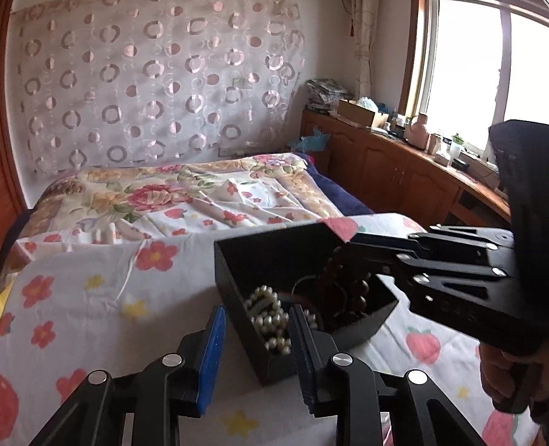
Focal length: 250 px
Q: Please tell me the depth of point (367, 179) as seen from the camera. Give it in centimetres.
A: about 164 centimetres
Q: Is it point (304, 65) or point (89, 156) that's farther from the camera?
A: point (304, 65)
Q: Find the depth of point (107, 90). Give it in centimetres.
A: about 133 centimetres
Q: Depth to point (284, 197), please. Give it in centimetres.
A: about 100 centimetres
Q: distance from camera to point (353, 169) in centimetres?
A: about 174 centimetres
